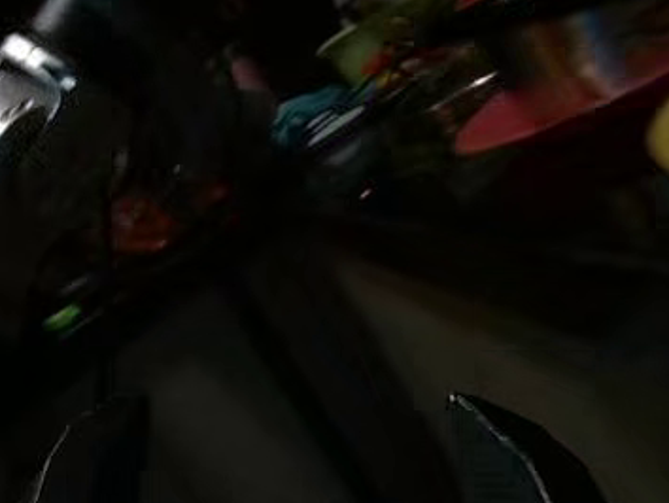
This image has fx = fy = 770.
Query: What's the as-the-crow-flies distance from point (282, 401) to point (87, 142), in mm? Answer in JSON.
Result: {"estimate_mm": 675}
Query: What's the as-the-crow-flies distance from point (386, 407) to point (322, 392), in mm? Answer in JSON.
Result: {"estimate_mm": 81}
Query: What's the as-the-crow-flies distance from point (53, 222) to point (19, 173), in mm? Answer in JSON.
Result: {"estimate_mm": 24}
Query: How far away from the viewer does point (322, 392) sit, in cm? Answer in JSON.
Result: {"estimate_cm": 92.2}
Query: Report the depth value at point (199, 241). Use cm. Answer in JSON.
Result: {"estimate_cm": 87.3}
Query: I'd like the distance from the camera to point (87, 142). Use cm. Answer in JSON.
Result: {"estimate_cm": 29.0}
